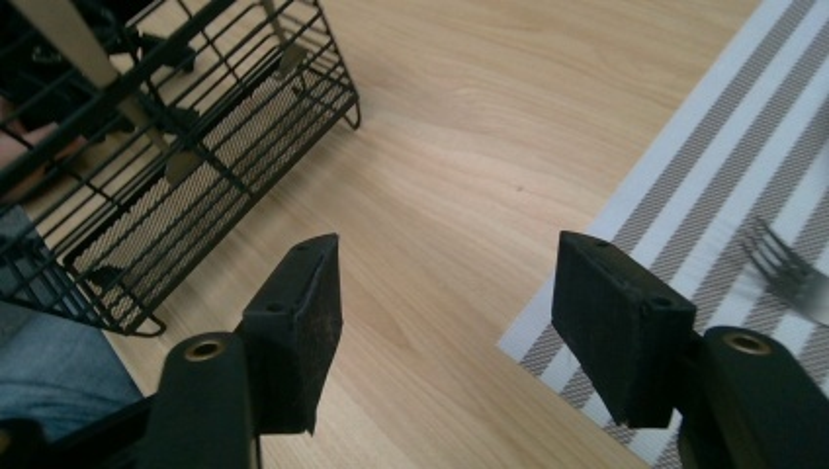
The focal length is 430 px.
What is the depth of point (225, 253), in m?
0.28
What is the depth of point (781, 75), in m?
0.25
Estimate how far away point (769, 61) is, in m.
0.26
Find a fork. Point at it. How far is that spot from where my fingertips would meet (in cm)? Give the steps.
Where the fingertips would meet: pixel (447, 259), depth: about 11.2 cm
Fork: pixel (788, 266), depth: about 20.1 cm
Ahead = object depth - fingertip depth = 20.1 - 11.2 = 8.9 cm
Right of the fingertips: about 17.0 cm
Down from the fingertips: about 0.9 cm
Total distance = sqrt(ahead^2 + right^2 + down^2) = sqrt(8.9^2 + 17.0^2 + 0.9^2) = 19.2 cm
